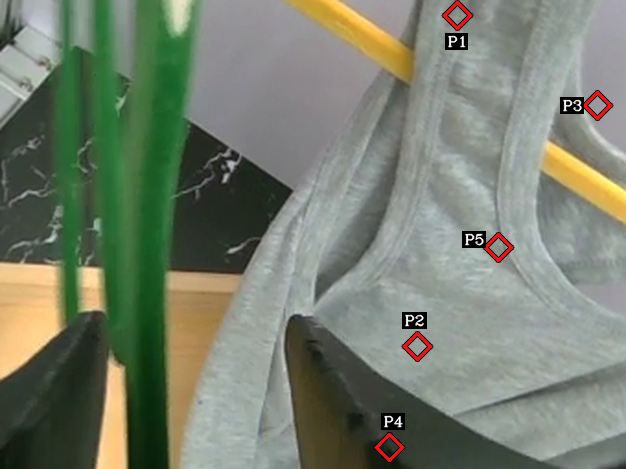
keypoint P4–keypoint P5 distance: 0.258 meters
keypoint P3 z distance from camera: 0.483 meters
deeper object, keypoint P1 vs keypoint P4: Keypoint P1
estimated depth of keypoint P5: 0.329 meters
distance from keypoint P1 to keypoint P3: 0.274 meters
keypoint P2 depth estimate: 0.404 meters
